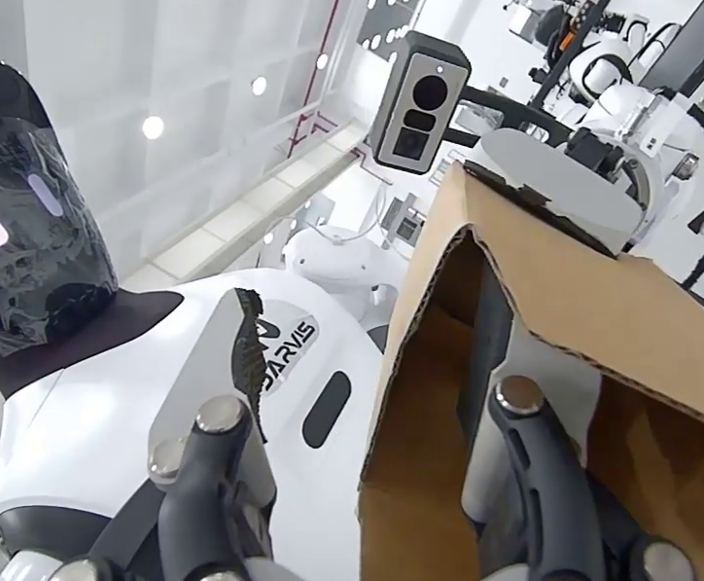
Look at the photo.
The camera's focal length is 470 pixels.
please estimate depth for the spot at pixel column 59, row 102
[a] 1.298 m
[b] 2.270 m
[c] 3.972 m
c

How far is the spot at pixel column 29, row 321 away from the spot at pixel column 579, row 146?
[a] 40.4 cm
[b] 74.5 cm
a

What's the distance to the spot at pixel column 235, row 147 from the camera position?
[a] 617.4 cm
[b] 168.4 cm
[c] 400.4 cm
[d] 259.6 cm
a

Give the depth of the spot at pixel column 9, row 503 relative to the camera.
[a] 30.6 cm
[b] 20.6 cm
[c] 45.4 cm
a

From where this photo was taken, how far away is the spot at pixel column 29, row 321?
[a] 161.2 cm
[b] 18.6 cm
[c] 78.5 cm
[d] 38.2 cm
d

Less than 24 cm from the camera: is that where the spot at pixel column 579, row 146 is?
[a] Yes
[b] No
a

